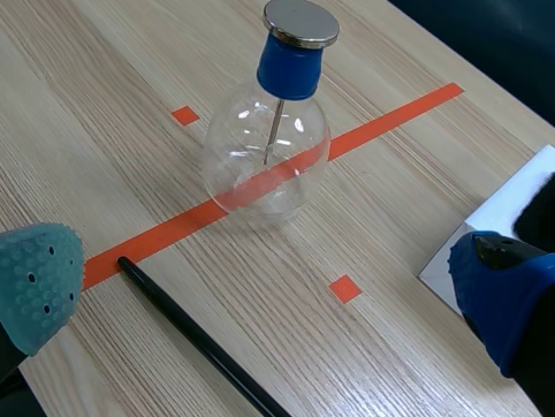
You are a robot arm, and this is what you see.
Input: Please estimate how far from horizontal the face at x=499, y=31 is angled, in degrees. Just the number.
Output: 51
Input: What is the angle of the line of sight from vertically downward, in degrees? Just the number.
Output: 39
